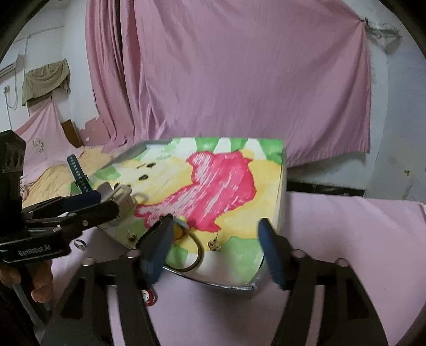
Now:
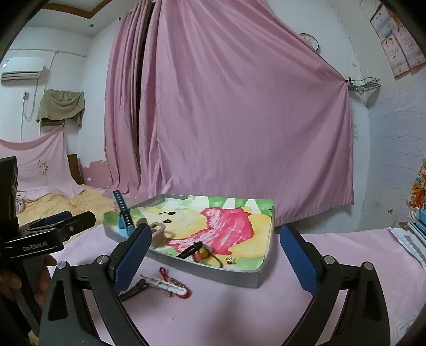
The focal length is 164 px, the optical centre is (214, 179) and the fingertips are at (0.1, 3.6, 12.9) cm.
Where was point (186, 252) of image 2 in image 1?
[155, 228]
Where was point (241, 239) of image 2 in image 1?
[237, 203]
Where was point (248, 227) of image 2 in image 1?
[247, 181]
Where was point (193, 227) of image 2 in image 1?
[174, 183]
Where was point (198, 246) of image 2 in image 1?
[165, 222]
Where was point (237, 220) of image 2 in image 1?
[233, 169]
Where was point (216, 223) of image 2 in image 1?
[205, 174]
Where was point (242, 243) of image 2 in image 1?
[238, 208]
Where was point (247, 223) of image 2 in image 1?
[246, 174]
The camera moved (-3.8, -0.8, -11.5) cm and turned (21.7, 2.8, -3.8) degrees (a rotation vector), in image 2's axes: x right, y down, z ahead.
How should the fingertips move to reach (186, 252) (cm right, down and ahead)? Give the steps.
Same point in image 1: (155, 228)
Lens distortion: small
Corrected for the turn = (155, 228) rotated by (-21.7, -2.8, 3.8) degrees = (125, 305)
Parallax in x = 125 - 186 = -61 px
Pixels from centre = 125 - 214 = -89 px
Depth = (focal length * move right - pixels from centre * move ahead) / parallax = (164 * (-3.8) - (-89) * (-11.5)) / (-61) = (-623.2 - 1023.5) / (-61) = -1646.7 / (-61) = 27.0 cm
Right of the camera ≈ -4.9 cm
Down from the camera ≈ 13.0 cm
Offset = (right, down, depth) - fingertips = (-4.9, 13.0, 27.0) - (0.1, 3.6, 12.9) = (-5.0, 9.4, 14.1) cm
Between the fingers? no
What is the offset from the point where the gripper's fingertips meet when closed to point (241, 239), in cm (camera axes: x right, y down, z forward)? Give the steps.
Same point in image 1: (237, 203)
Lens distortion: too large to triangulate
Estimated depth ≈ 30.6 cm
Right of the camera ≈ 5.5 cm
Down from the camera ≈ 11.9 cm
Offset = (right, down, depth) - fingertips = (5.5, 11.9, 30.6) - (0.1, 3.6, 12.9) = (5.4, 8.3, 17.7) cm
Between the fingers? no
